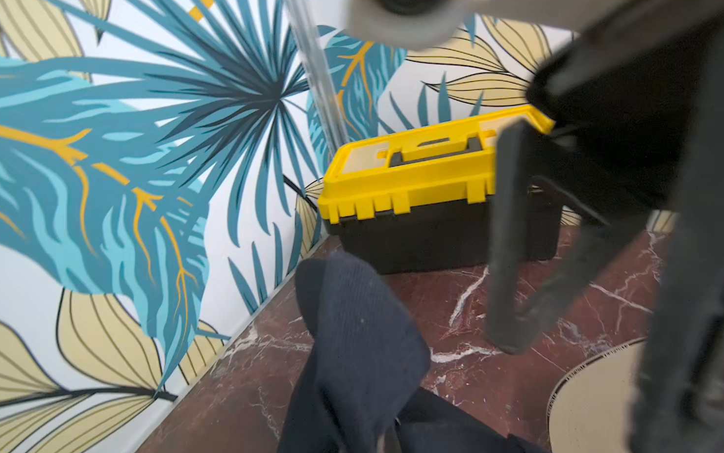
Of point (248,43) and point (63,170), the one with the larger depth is point (248,43).
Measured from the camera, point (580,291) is 12.7 cm away.
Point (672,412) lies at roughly 6.0 cm from the camera.
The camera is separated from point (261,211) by 62.8 cm.
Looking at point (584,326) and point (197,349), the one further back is point (197,349).
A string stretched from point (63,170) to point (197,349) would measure 29.3 cm.
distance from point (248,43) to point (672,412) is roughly 67.2 cm
